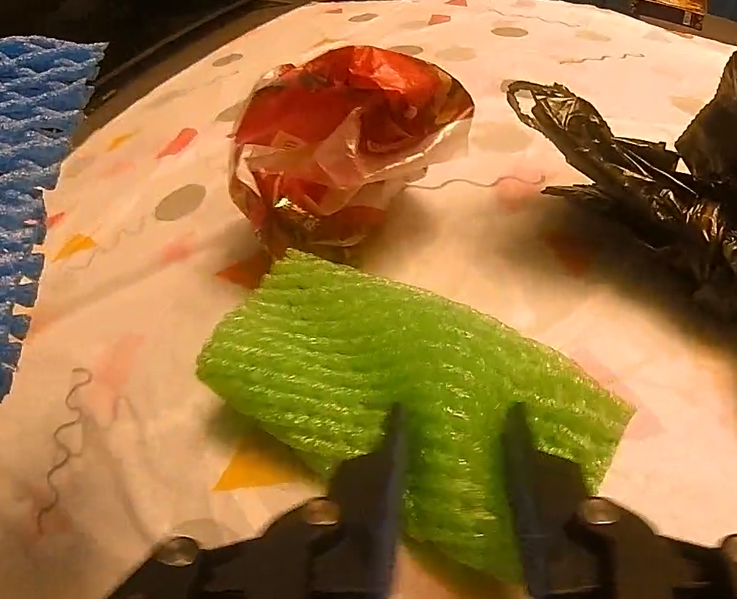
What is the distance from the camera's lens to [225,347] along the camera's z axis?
0.131 metres

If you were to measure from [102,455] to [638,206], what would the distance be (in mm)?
197

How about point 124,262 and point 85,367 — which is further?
point 124,262

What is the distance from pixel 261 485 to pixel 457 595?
2.38 inches

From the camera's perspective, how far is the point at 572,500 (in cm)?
7.6

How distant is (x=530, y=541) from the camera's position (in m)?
0.069

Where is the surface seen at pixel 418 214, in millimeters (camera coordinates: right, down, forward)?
(20, -35, 193)

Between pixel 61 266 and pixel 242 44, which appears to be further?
pixel 242 44

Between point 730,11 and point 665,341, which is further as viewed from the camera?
point 730,11

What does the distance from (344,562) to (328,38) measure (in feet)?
1.380

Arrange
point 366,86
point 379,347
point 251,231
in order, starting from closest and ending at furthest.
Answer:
1. point 379,347
2. point 366,86
3. point 251,231

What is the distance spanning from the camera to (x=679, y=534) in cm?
9.4

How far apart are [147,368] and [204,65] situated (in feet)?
1.152

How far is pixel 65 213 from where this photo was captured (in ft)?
0.845

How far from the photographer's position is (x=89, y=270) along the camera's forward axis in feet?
0.687

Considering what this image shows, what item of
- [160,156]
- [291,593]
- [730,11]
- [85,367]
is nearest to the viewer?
[291,593]

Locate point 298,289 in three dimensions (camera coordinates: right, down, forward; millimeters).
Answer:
(-20, -3, 136)

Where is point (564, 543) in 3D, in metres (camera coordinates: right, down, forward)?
(0.031, 0.041, 0.067)

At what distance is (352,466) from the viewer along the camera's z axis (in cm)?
9.5

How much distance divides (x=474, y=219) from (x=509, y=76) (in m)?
0.155

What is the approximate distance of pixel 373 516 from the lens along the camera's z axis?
0.079m

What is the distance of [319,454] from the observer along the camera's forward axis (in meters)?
0.118

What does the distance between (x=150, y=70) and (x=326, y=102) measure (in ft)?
4.899
